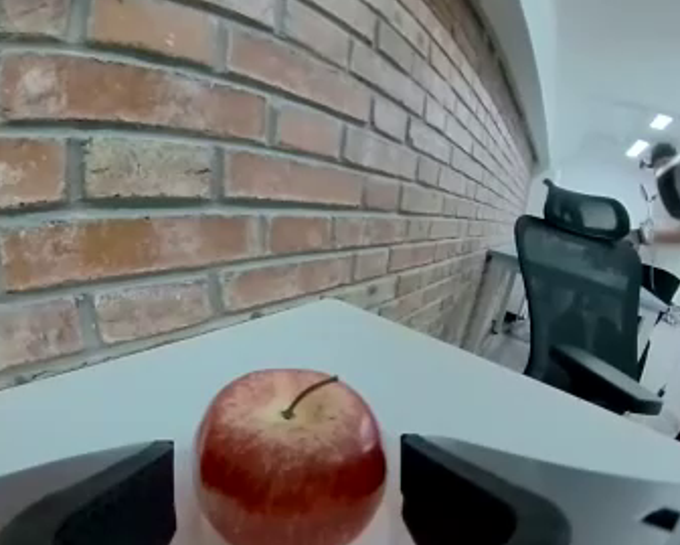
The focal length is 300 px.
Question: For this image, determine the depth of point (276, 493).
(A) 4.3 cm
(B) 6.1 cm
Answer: (B) 6.1 cm

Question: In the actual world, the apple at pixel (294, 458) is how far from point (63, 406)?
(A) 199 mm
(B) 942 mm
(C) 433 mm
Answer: (A) 199 mm

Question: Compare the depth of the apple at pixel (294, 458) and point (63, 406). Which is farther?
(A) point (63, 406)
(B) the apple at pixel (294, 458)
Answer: (A) point (63, 406)

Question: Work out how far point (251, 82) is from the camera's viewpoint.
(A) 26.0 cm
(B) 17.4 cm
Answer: (A) 26.0 cm

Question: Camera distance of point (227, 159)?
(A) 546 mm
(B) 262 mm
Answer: (B) 262 mm

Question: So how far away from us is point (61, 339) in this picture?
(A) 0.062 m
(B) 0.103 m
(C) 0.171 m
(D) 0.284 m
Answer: (C) 0.171 m

